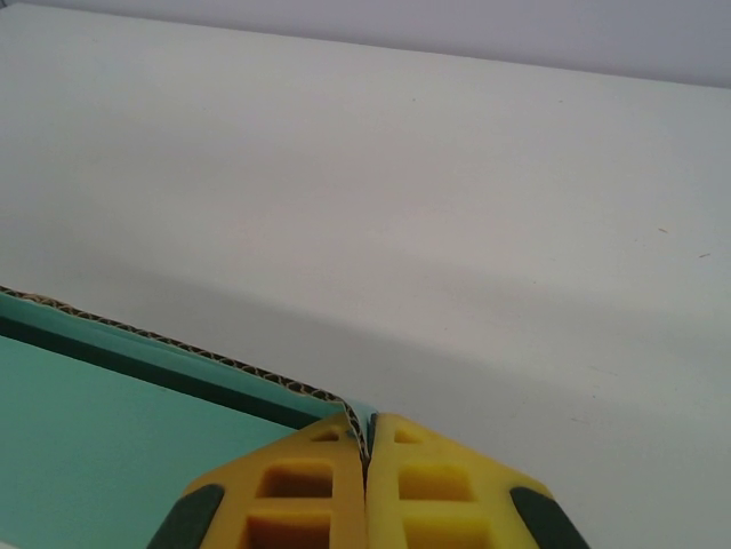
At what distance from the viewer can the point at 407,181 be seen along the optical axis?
1.110ft

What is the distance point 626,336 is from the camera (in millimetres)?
244

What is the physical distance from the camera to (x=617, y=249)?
0.947 ft

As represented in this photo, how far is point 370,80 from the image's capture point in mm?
449

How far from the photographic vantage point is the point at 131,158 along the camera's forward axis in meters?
0.36

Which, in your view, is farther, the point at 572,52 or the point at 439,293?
the point at 572,52

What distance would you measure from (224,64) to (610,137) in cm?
39.1

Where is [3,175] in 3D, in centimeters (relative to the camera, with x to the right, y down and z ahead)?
(-28.8, -7.8, 34.9)

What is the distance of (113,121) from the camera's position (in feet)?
1.32

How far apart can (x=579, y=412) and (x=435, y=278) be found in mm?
106

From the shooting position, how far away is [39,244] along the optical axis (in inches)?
11.72

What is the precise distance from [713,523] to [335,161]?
0.31 m

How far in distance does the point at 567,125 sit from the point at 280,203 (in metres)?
0.26

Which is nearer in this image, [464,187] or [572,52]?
[464,187]

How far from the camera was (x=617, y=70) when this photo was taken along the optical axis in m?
0.47

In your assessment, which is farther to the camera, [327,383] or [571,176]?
[571,176]

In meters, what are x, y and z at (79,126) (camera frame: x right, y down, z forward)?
(-0.261, -0.133, 0.398)
